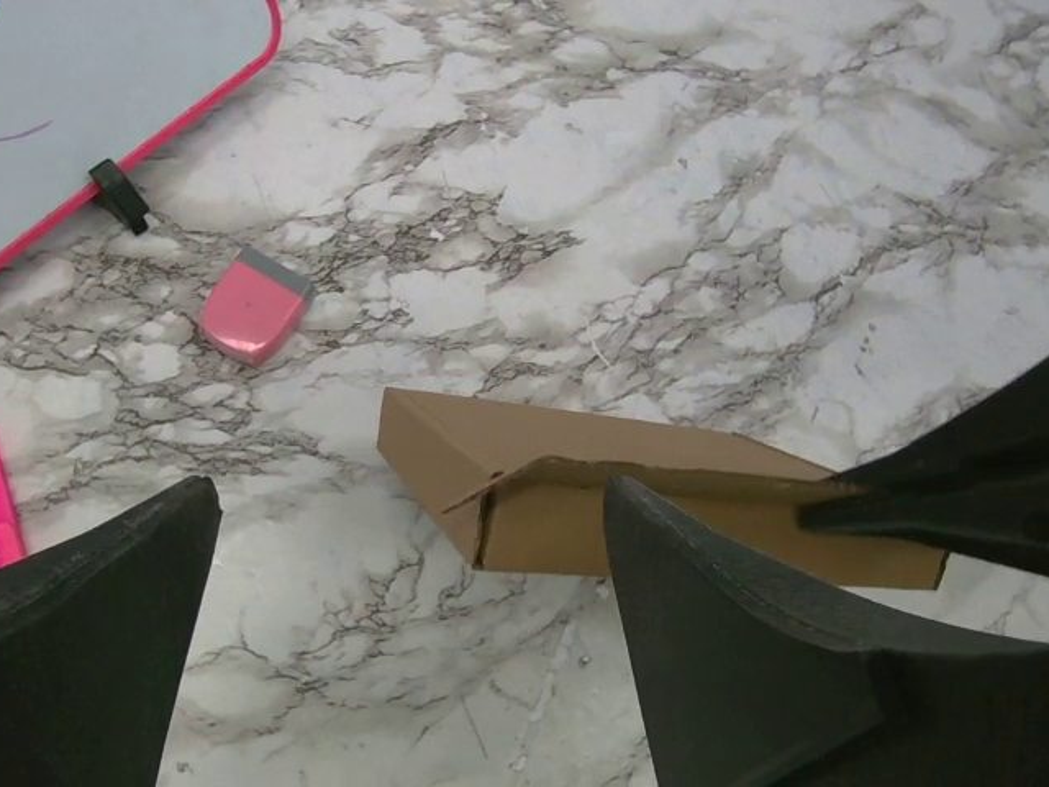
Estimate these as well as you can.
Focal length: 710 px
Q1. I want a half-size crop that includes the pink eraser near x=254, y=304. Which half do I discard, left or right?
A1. right

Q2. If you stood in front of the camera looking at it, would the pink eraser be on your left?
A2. no

